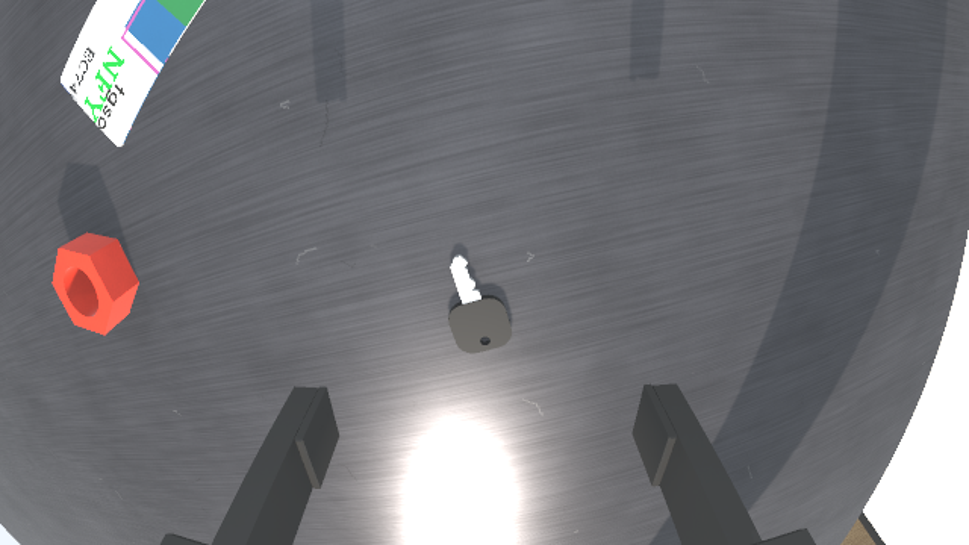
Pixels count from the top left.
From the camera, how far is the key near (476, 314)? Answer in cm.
16.3 cm
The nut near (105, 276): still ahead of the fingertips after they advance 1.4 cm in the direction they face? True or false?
true
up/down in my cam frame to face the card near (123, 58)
up
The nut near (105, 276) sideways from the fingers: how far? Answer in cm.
left 15.8 cm
